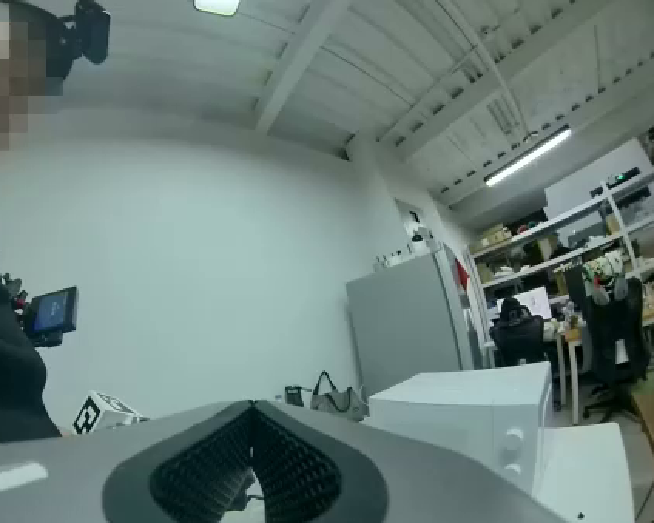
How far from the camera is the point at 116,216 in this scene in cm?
76.2

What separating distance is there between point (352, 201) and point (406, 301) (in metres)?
1.03

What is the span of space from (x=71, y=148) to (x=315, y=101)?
5.234 ft

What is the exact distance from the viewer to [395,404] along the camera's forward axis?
1.801 ft

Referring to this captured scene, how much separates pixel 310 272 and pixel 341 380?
2.020ft

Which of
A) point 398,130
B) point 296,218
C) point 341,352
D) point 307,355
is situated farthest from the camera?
point 398,130

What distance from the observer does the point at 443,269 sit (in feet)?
3.22

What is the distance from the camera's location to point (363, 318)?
3.879 feet

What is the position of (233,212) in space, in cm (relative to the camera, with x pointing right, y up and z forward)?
(-47.6, 27.1, 115.5)

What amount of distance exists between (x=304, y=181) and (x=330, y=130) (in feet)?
2.15

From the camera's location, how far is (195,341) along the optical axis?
2.613 feet

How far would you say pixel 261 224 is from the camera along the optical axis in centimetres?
123.6

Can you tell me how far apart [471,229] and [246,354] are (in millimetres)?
3841

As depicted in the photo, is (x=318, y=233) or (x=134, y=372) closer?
(x=134, y=372)

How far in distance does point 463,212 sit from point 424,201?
62.52 inches

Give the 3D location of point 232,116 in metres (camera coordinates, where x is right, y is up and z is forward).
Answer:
(-0.607, 1.056, 1.456)

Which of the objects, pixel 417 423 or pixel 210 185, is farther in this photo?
pixel 210 185

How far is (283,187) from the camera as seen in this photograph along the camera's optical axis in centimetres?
145.3

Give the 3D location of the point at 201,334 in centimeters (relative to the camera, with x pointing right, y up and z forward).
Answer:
(-50.6, -29.5, 82.6)

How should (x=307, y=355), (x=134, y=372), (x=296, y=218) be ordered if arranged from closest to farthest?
(x=134, y=372)
(x=307, y=355)
(x=296, y=218)

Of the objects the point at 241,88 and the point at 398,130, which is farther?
the point at 398,130

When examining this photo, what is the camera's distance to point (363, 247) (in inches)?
67.34

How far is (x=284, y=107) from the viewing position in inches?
61.77
